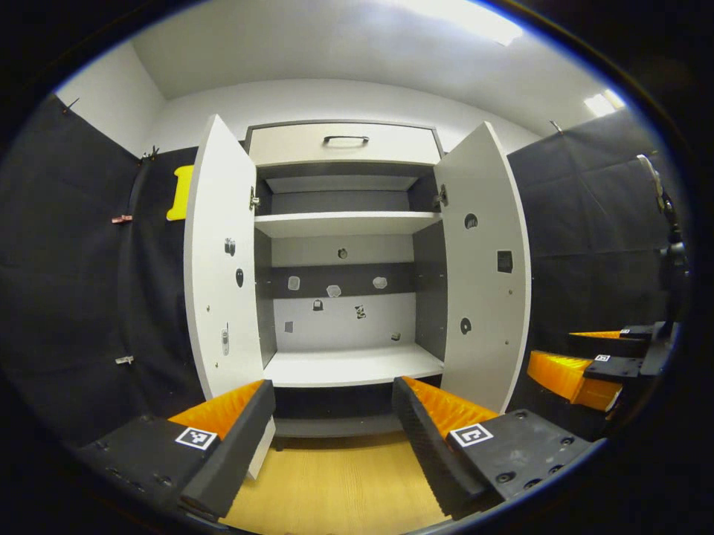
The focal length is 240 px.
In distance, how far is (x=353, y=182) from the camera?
0.706 meters

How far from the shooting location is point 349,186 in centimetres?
74.1

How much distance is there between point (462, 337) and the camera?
0.461 metres

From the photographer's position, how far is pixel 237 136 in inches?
35.65

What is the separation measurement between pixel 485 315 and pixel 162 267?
1.096 metres

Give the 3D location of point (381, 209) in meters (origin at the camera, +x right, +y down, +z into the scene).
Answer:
(0.092, -0.235, 0.819)

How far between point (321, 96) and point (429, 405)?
58.90 inches

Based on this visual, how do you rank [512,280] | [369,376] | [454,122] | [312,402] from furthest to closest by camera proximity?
1. [454,122]
2. [312,402]
3. [369,376]
4. [512,280]

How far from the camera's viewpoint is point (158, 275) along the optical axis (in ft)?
2.396

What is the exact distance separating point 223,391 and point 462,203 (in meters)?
0.581

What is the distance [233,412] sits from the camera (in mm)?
92

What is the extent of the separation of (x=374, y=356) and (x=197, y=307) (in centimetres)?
58.5

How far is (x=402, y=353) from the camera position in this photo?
27.78 inches

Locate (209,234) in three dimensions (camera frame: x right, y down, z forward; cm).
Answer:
(-20.9, -5.5, 28.9)

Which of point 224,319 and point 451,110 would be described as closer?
point 224,319

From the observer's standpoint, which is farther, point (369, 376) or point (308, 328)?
point (308, 328)

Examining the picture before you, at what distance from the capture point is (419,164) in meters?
0.549

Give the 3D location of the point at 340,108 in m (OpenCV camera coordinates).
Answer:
(-0.059, -0.966, 1.007)

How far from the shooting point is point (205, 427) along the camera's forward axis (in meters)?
0.069

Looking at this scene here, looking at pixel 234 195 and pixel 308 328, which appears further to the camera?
pixel 308 328

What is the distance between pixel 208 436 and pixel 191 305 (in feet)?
0.768

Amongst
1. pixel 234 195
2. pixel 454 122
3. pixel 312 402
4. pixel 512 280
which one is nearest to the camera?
pixel 512 280

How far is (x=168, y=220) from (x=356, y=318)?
899mm
